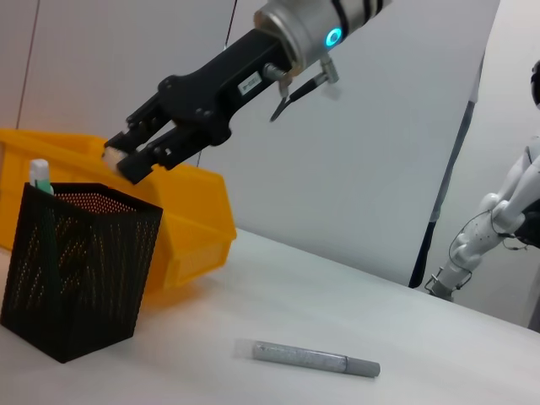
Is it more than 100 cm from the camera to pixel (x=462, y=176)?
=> yes
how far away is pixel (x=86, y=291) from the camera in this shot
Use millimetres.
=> Roughly 352 mm from the viewpoint.
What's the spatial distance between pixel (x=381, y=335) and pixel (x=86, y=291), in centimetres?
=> approx 33.2 cm
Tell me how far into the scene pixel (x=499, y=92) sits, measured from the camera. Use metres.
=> Approximately 2.273 m.
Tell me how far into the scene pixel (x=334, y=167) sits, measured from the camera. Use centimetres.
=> Roughly 84.2 cm from the viewpoint.
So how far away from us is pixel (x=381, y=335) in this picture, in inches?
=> Around 22.0 in.
